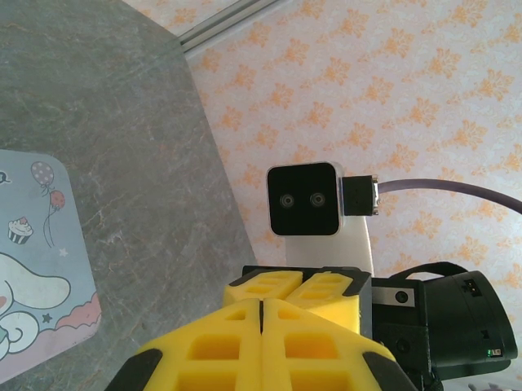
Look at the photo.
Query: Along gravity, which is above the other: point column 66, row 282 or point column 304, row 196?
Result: point column 304, row 196
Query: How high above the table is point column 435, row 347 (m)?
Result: 0.275
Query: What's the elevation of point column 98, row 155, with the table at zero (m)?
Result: 0.000
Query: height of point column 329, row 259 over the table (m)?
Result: 0.235
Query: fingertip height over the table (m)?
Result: 0.231
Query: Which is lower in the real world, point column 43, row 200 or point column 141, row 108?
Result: point column 141, row 108
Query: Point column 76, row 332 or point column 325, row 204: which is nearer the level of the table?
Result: point column 76, row 332
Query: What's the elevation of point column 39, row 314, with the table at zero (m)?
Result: 0.075
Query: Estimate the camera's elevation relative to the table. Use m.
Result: 0.271
